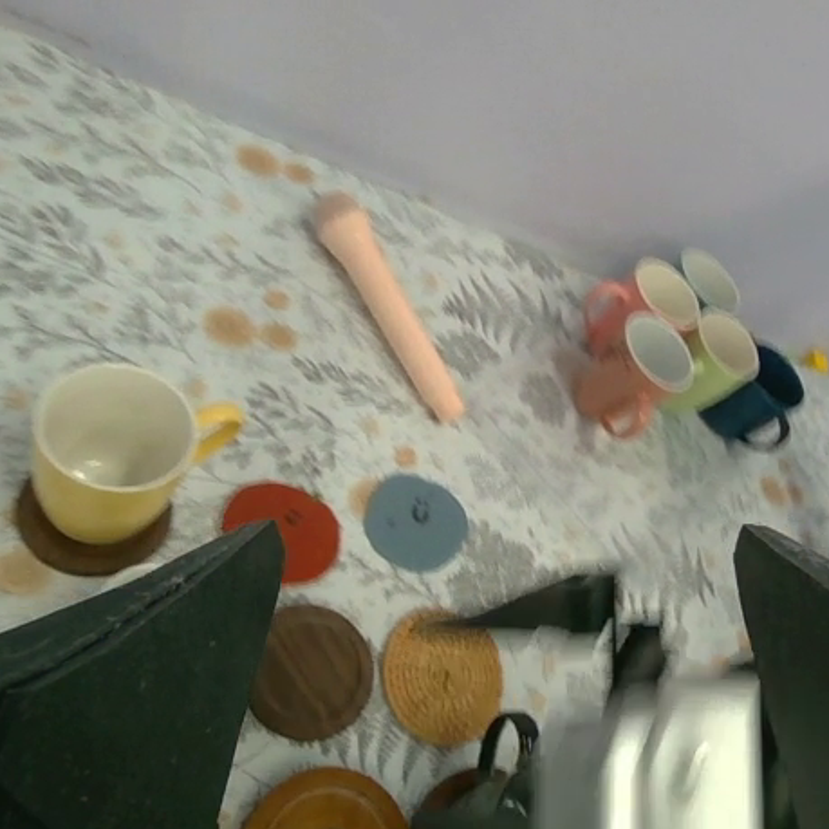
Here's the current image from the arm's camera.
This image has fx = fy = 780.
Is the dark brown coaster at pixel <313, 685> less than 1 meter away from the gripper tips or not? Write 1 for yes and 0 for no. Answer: 1
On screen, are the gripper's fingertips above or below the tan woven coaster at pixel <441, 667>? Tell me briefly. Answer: In the image, the gripper's fingertips are above the tan woven coaster at pixel <441, 667>.
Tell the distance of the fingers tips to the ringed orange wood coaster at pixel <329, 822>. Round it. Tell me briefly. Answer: Around 0.40 meters to the ringed orange wood coaster at pixel <329, 822>.
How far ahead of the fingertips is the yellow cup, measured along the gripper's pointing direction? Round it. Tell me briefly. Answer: Roughly 0.23 meters ahead of the tips.
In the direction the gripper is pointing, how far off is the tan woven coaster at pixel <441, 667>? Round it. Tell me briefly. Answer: About 0.16 meters.
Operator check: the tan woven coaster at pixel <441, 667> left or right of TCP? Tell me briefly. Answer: I'm going with left.
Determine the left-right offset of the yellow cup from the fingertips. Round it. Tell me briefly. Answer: Probably 0.25 meters left.
